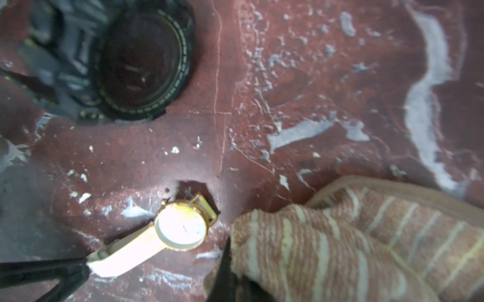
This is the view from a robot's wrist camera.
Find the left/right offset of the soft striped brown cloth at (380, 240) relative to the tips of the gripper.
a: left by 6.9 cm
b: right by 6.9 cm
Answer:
b
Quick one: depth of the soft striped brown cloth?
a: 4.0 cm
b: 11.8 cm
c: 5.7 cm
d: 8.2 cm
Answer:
d
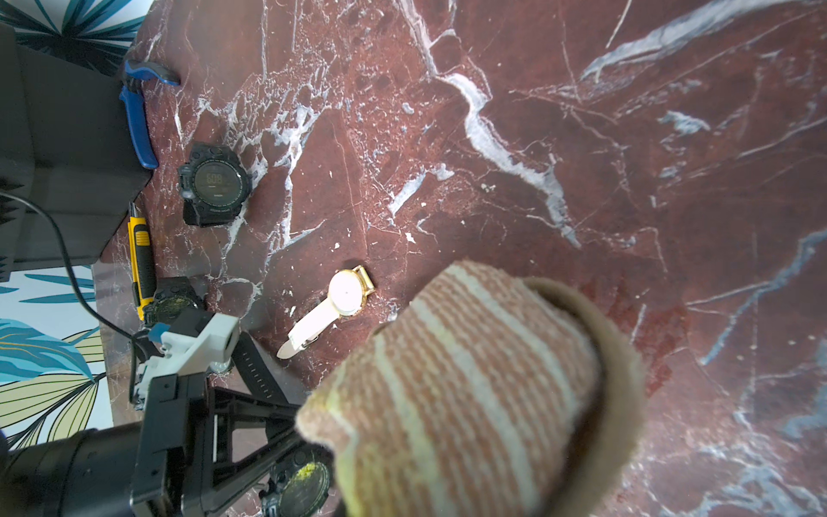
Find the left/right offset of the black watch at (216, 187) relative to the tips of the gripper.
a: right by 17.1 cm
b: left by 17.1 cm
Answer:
b
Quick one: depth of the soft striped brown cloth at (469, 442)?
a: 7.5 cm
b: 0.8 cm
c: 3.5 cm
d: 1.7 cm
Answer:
a
